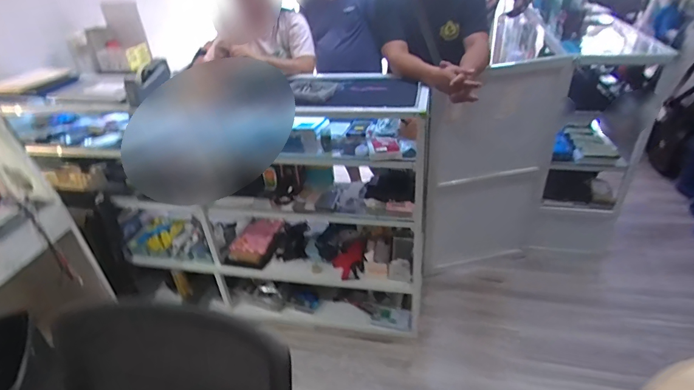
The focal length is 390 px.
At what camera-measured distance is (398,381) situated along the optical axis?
1612 mm

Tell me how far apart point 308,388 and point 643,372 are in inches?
51.06

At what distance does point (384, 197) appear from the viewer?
66.29 inches

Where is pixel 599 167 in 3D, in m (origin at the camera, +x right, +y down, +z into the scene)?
(1.249, -0.134, 1.947)

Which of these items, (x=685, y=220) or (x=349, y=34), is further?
(x=685, y=220)

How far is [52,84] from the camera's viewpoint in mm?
1563

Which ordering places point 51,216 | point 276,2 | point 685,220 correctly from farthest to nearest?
point 685,220
point 276,2
point 51,216

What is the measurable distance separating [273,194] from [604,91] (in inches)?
61.18

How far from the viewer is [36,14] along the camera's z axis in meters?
1.69

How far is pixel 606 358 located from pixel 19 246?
2.21m

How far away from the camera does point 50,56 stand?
1.75 metres

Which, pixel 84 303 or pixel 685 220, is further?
pixel 685 220

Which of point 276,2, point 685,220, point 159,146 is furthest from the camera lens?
point 685,220

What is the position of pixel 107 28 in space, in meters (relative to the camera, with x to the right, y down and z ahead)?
(-1.167, -0.809, 1.917)

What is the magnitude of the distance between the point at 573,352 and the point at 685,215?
4.317 ft

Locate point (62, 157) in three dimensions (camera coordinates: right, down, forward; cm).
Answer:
(-129.3, -17.2, 178.8)

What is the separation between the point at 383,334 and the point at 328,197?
2.187ft

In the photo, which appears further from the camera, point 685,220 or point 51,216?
point 685,220

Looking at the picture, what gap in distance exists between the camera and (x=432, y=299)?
73.18 inches

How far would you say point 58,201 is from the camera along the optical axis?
144.2 centimetres

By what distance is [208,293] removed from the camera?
1882 mm

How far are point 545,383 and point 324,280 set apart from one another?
95.6cm

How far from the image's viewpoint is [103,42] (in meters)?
1.89
